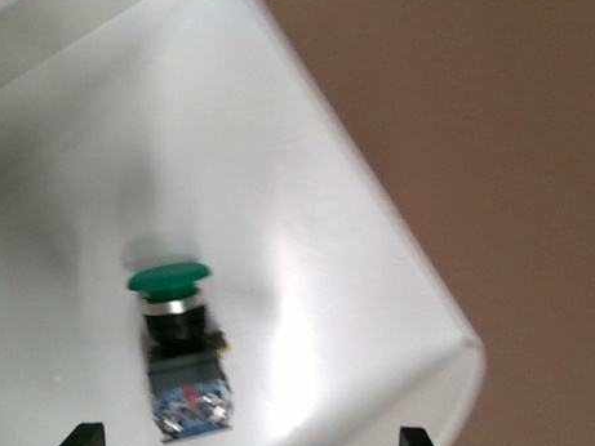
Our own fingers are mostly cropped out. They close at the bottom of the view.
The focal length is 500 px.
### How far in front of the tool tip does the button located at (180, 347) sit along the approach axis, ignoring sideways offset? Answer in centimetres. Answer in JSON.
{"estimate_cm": 8.2}

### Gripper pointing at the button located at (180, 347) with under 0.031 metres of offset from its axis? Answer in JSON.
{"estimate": false}

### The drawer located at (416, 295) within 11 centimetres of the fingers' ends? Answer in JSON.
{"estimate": false}

